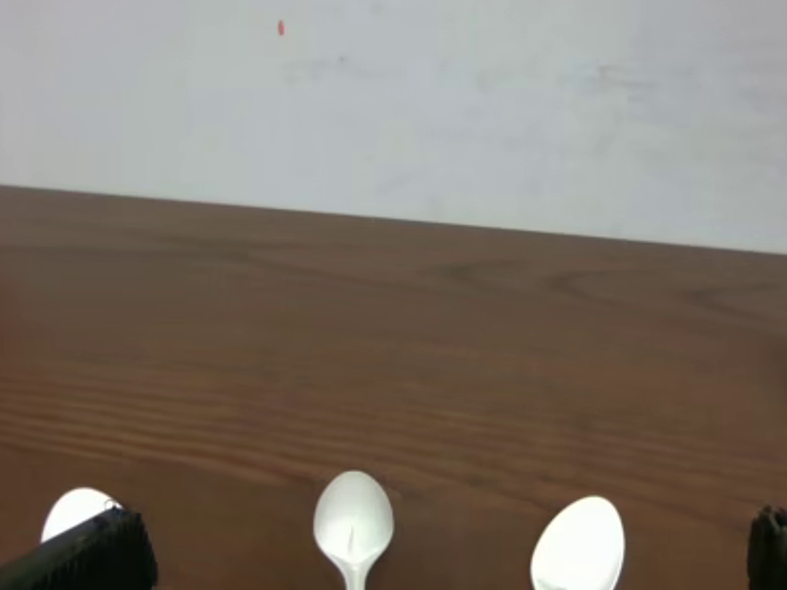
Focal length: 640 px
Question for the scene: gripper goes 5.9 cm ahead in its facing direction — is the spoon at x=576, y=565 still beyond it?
Yes
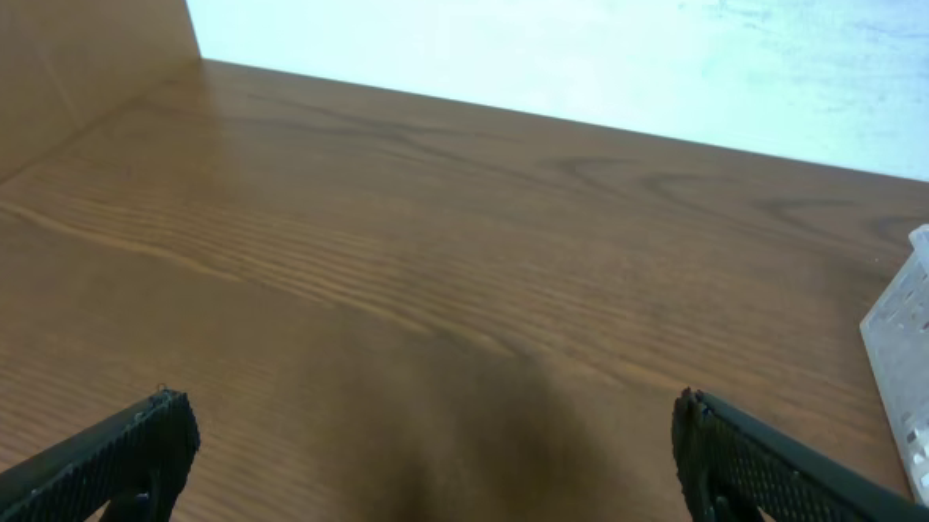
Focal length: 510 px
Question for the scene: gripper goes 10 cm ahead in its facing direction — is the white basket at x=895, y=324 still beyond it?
Yes
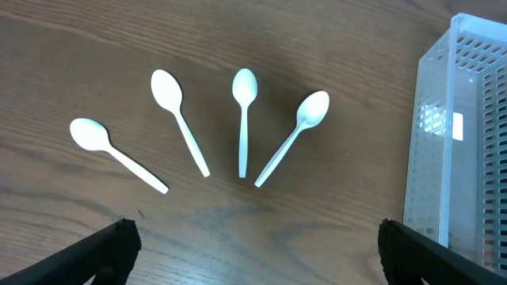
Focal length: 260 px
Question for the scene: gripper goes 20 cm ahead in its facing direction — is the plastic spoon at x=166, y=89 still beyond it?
Yes
